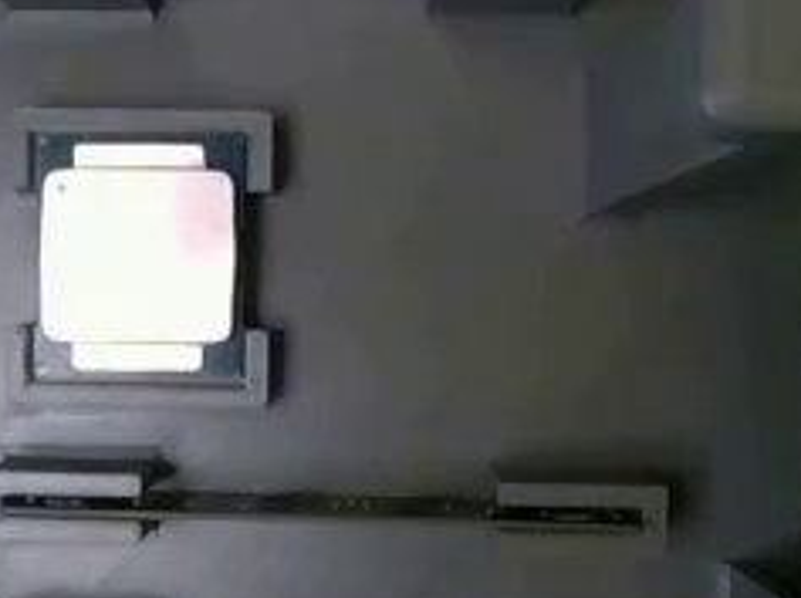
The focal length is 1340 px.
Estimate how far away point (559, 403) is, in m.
0.30
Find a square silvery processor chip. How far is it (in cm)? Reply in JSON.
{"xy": [136, 238], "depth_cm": 29.0}
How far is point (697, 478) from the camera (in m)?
0.30
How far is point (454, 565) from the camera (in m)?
0.30
